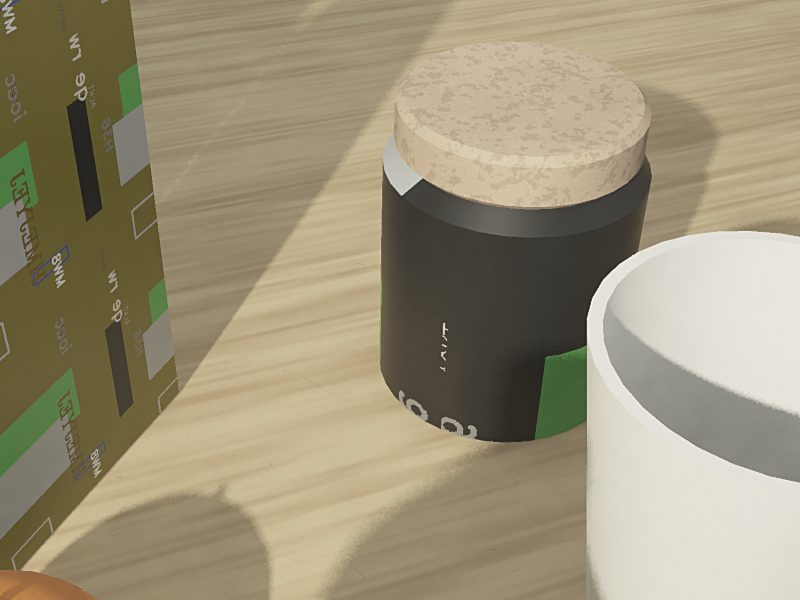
### Farther one, the spot at pixel (141, 396) or the spot at pixel (73, 22)? Answer in a sentence.
Of the two, the spot at pixel (141, 396) and the spot at pixel (73, 22), the farther is the spot at pixel (141, 396).

### Give me the depth of the spot at pixel (194, 455). Answer in a sentence.
From the viewpoint of this photo, the spot at pixel (194, 455) is 32.7 cm away.

### camera to the spot at pixel (133, 595) distance pls
Answer in a sentence.
The camera is separated from the spot at pixel (133, 595) by 28.9 cm.

### For the log: distance between the jar near (505, 232) and the spot at pixel (27, 460)? Answer in a sentence.
The spot at pixel (27, 460) lies at a distance from the jar near (505, 232) of about 13.0 cm.

### how much farther is the spot at pixel (169, 491) compared to the spot at pixel (16, 342)
Answer in a sentence.
Taking the spot at pixel (16, 342) as the reference, the spot at pixel (169, 491) is farther away by 5.0 cm.

### how far is it the spot at pixel (194, 455) to the spot at pixel (141, 396)
Answer in a sentence.
The direct distance between the spot at pixel (194, 455) and the spot at pixel (141, 396) works out to 2.2 cm.

### Straight-line distance, the spot at pixel (169, 491) to the spot at pixel (73, 22)? Answer in a sentence.
The direct distance between the spot at pixel (169, 491) and the spot at pixel (73, 22) works out to 13.0 cm.

